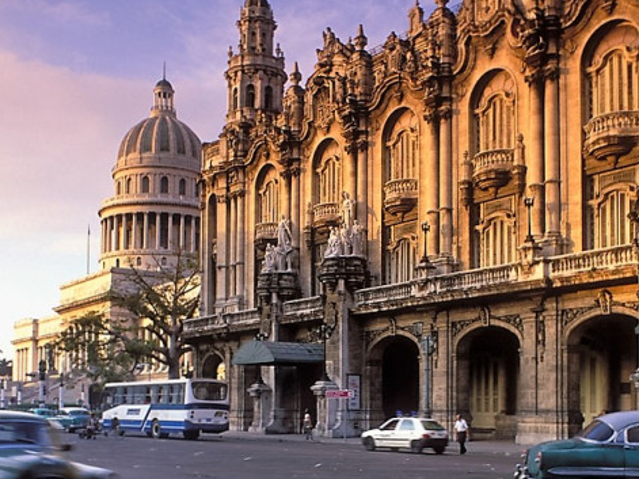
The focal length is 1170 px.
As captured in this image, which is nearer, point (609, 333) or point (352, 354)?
point (609, 333)

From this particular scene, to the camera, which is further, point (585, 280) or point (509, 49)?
point (509, 49)

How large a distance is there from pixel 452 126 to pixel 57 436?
36.5 metres

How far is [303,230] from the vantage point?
6250 centimetres

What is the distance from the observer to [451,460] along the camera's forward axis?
116ft

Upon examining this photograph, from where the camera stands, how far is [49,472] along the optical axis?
1492 centimetres

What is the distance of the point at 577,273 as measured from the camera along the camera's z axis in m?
40.4

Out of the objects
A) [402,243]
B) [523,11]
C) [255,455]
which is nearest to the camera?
[255,455]

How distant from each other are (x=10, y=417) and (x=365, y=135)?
1635 inches

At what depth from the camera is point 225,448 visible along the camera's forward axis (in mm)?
44484

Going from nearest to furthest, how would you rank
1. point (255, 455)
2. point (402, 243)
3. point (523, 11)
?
point (255, 455)
point (523, 11)
point (402, 243)

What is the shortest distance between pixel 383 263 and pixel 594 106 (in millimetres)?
15829

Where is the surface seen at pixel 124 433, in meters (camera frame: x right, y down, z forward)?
(-10.67, 10.61, 64.41)

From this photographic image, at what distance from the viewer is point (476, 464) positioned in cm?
3314

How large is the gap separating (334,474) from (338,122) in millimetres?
33142

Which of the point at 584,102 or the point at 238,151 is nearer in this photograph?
the point at 584,102

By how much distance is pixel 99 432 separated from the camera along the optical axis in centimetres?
6720

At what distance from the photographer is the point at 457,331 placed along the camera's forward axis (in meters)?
47.8

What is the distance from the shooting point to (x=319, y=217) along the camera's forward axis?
6043cm

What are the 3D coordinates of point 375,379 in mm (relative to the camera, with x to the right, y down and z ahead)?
(2594, 6508, 54414)

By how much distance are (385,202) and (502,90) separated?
9184mm

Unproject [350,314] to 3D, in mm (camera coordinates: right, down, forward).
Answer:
(1457, 3477, 54442)

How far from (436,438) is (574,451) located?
843 inches
